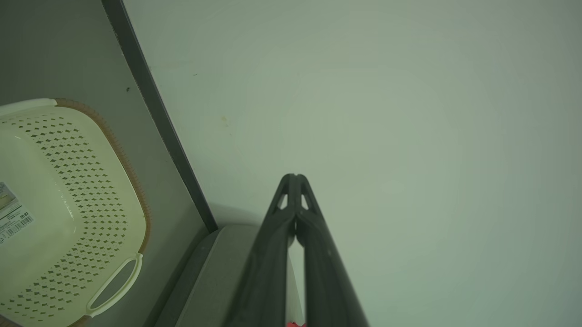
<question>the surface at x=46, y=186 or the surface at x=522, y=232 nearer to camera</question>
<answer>The surface at x=46, y=186.</answer>
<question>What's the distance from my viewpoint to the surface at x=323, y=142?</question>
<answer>422 millimetres.</answer>
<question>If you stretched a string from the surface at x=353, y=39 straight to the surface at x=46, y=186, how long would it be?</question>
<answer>500 millimetres.</answer>
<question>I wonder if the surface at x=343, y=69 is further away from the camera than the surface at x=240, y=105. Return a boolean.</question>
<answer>False</answer>
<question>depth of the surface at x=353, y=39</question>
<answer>330 millimetres.</answer>
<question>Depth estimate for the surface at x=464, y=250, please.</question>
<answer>465 millimetres.</answer>
